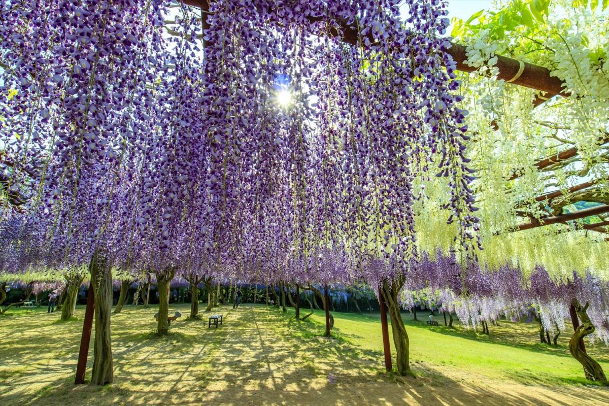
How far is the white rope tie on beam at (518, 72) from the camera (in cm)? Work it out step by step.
Opposite edges: (522, 61), (509, 82)
Actual size ≈ 23.1 cm
Apparent size = sqrt((522 - 509)^2 + (82 - 61)^2) = 25 px
Focal length ≈ 310 px
Distance from the camera = focal length * actual size / apparent size = 310 * 23.1 / 25 = 286.4 cm
